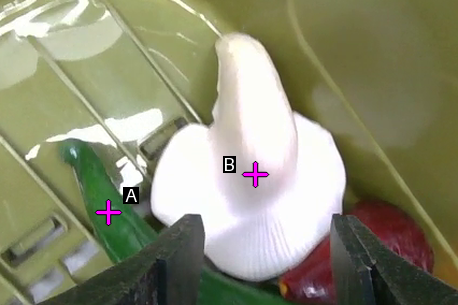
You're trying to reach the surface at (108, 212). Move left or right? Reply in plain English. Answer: The surface at (108, 212)? left.
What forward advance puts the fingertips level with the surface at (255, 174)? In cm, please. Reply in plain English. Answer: Approx. 2.9 cm.
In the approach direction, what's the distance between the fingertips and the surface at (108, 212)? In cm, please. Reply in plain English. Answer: 1.3 cm ahead.
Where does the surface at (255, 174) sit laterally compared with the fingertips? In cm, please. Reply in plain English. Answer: Best guess: 0.6 cm to the left.
